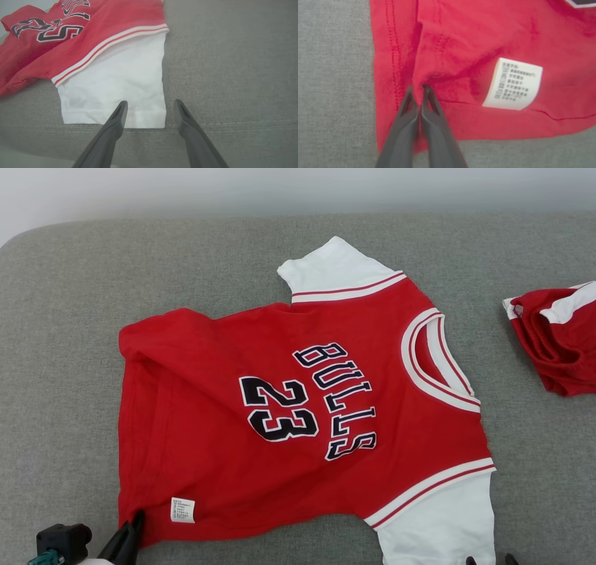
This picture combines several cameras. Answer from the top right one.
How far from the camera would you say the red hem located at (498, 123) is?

Estimated at 12.5 centimeters.

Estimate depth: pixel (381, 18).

About 11.7 centimeters from the camera.

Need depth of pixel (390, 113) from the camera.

I'd estimate 10.3 centimeters.

